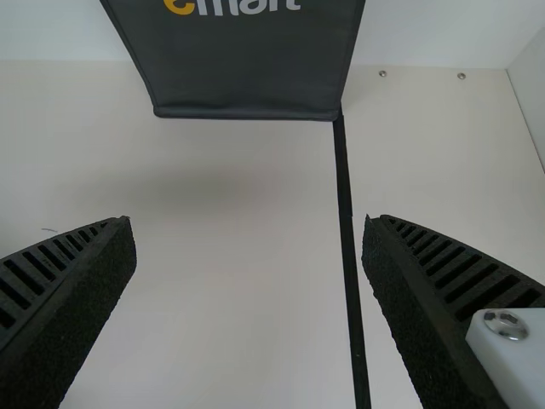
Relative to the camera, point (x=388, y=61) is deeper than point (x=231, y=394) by 213mm.
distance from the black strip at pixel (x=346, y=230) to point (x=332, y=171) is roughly 94mm
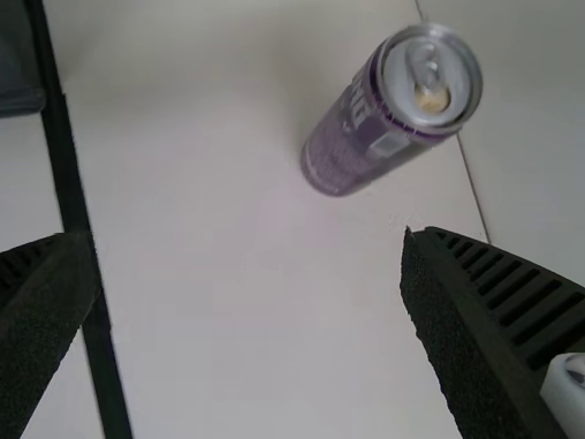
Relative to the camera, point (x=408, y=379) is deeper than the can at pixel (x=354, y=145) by 92mm.
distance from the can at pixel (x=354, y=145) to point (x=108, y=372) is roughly 221mm
